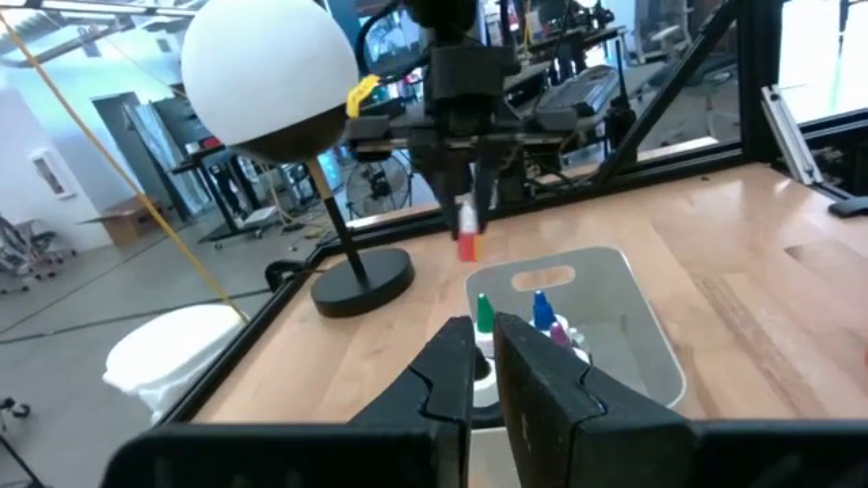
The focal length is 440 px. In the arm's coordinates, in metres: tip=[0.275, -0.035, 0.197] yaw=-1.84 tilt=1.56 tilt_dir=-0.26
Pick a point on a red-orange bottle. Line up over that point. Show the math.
Red-orange bottle: pixel (467, 233)
Where the gripper would land: below the image
Offset right in the image: about -0.004 m
Offset up in the image: about 0.231 m
Image right, in the arm's axes = (cos(yaw), sin(yaw)) = (cos(-1.84), sin(-1.84)) = (-0.266, -0.964)
Image up, in the arm's axes = (-sin(yaw), cos(yaw)) = (0.964, -0.266)
Move = offset right * image right + offset up * image up = -0.004 * (-0.266, -0.964) + 0.231 * (0.964, -0.266) = (0.224, -0.058) m
Target = tip + move = (0.275, -0.035) + (0.224, -0.058) = (0.499, -0.093) m
Distance to move = sqrt(0.224^2 + (-0.058)^2) = 0.231 m
Already lined up (within 0.02 m)? 0.231 >= 0.02, so no
